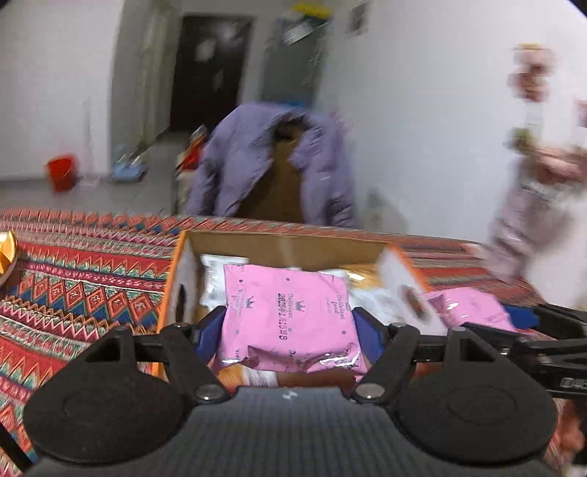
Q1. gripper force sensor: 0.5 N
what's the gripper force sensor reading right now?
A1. The gripper force sensor reads 0.5 N.

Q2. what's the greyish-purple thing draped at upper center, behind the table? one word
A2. jacket

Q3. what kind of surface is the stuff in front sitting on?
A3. table with a red patterned cloth

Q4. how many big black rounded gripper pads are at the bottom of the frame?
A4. two

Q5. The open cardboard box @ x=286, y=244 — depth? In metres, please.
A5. 0.40 m

